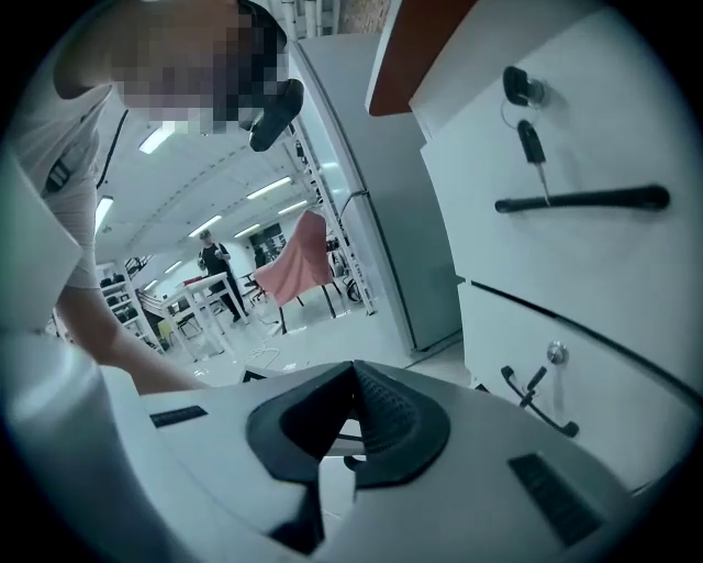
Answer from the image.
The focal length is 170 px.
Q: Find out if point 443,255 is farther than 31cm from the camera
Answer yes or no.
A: Yes.
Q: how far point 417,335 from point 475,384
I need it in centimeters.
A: It's about 37.5cm.
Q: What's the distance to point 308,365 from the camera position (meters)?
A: Its depth is about 0.883m.
